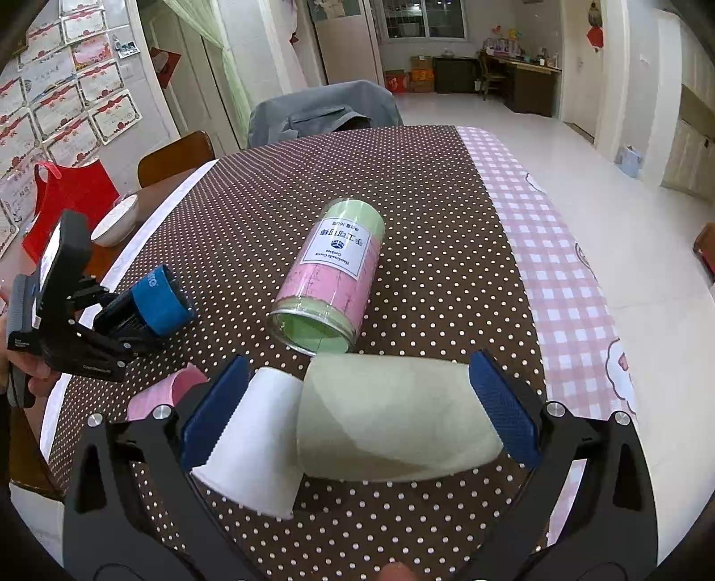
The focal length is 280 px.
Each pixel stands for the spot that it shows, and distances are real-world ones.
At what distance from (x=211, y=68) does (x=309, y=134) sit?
176.7 cm

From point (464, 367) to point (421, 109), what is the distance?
11.914ft

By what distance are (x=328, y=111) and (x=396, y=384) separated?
2.792ft

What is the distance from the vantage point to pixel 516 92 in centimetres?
251.0

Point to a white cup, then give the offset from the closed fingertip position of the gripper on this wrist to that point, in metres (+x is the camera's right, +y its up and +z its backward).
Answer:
[254,452], offset (-0.057, -0.059, 0.010)

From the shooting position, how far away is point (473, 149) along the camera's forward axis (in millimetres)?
433

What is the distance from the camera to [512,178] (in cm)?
35.5

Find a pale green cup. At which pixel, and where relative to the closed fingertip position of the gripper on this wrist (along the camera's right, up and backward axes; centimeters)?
(393, 424), offset (1.6, -3.3, 1.4)

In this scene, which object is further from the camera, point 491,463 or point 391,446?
point 491,463

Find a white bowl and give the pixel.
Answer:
(114, 219)

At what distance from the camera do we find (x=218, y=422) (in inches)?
3.07

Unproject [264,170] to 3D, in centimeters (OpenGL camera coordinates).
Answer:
(-18.7, 20.9, -49.9)

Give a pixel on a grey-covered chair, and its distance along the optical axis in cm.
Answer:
(321,111), 75.6 cm

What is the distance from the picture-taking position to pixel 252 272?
0.997 ft

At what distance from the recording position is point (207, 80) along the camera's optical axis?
1.572 m

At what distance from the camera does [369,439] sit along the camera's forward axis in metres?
0.114

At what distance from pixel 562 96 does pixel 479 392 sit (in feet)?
13.503

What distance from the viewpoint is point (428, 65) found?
3.428 m

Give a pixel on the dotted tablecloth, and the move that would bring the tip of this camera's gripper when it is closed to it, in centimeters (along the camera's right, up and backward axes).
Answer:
(358, 179), offset (-0.1, 18.5, -27.6)

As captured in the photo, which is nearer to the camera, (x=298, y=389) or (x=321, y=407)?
(x=321, y=407)

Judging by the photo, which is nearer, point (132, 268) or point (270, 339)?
point (270, 339)

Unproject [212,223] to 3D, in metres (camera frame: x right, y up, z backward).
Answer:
(-0.239, 0.087, -0.403)
